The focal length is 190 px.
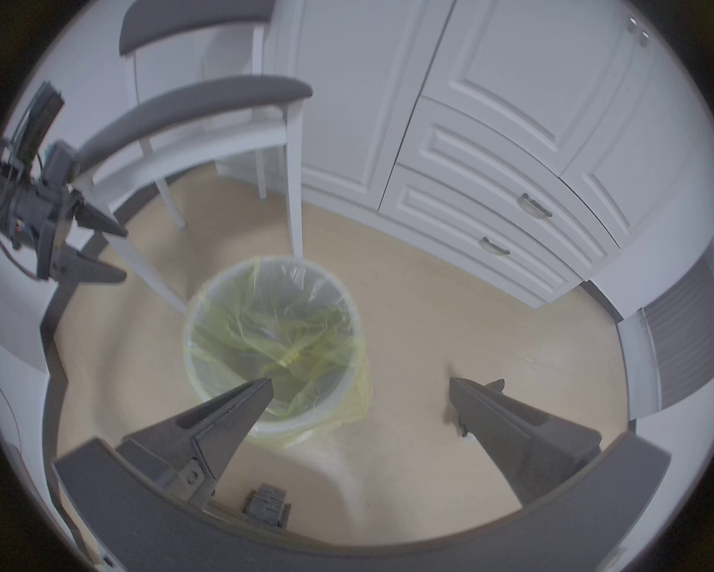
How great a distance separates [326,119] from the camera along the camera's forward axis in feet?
1.396

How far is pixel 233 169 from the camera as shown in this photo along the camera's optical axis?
26.38 inches

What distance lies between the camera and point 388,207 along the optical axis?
0.595 metres

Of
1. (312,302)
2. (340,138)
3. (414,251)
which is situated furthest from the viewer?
(414,251)

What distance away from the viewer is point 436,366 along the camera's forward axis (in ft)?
1.559

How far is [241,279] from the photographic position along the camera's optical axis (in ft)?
0.849

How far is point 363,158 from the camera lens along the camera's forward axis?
49.0cm

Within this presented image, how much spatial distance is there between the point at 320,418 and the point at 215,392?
0.129 metres

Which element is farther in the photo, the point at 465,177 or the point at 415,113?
the point at 465,177

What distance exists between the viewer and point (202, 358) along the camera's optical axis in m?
0.196

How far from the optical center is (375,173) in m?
0.517

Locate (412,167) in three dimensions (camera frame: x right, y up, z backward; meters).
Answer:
(0.153, 0.322, -0.462)

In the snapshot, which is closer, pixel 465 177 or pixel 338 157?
pixel 465 177

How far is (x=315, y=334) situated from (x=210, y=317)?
6.18 inches

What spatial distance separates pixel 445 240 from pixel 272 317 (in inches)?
22.61

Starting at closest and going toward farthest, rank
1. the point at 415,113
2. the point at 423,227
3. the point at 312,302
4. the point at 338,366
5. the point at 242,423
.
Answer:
1. the point at 242,423
2. the point at 338,366
3. the point at 312,302
4. the point at 415,113
5. the point at 423,227

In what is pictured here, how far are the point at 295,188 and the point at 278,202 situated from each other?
1.367 feet

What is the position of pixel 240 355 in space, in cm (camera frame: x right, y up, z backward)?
(-18.6, -10.9, -26.8)

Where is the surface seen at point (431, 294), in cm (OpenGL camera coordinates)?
(23.9, -2.4, -59.6)

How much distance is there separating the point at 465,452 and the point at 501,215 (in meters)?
0.652

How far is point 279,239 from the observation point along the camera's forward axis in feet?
1.927

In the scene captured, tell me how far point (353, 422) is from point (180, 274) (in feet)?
2.086

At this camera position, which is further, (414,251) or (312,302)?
(414,251)
